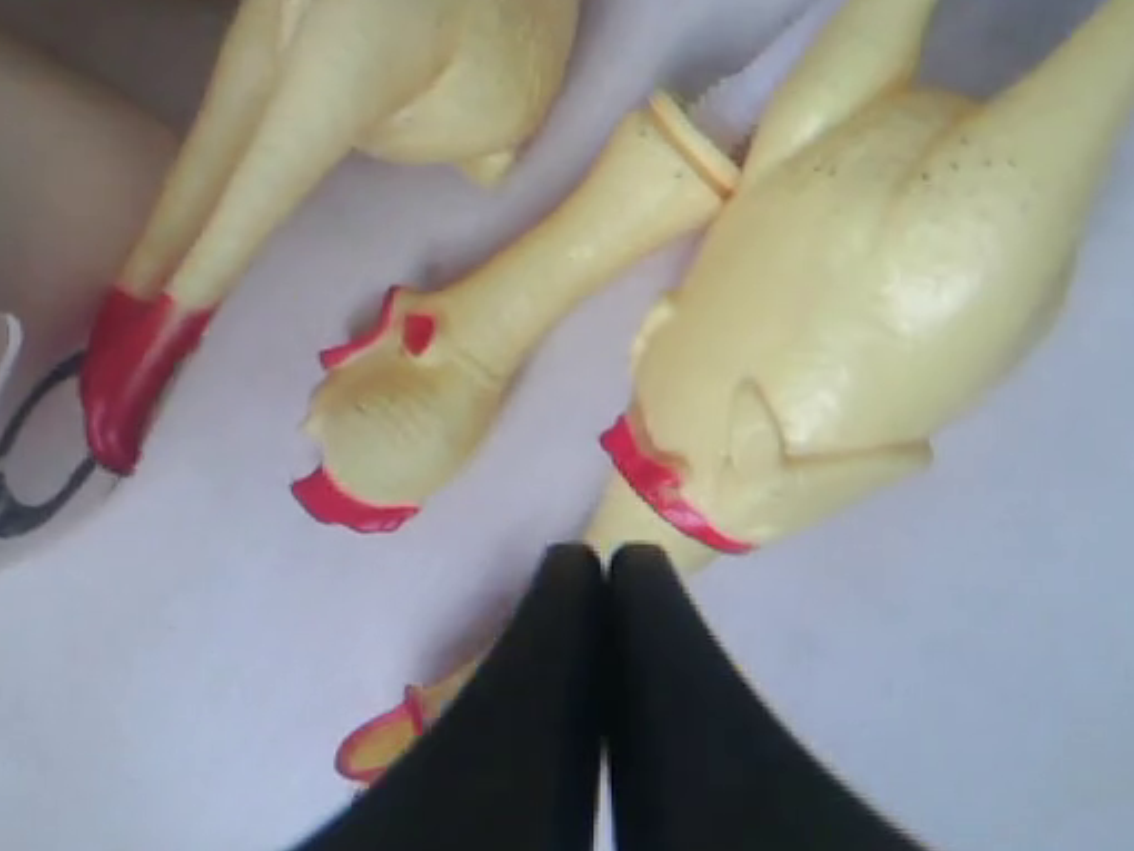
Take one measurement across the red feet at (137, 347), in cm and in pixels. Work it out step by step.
Actual size ≈ 3.8 cm
Edges: (89, 444), (164, 295)
Size in pixels = sqrt((164 - 89)^2 + (444 - 295)^2) = 167 px
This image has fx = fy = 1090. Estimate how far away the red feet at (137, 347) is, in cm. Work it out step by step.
Distance = focal length * actual size / size in pixels = 1090 * 3.8 / 167 = 24.8 cm
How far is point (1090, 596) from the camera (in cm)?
30.9
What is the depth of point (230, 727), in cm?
36.3
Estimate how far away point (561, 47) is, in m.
0.297
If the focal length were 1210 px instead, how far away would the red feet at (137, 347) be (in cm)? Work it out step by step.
Distance = focal length * actual size / size in pixels = 1210 * 3.8 / 167 = 27.5 cm
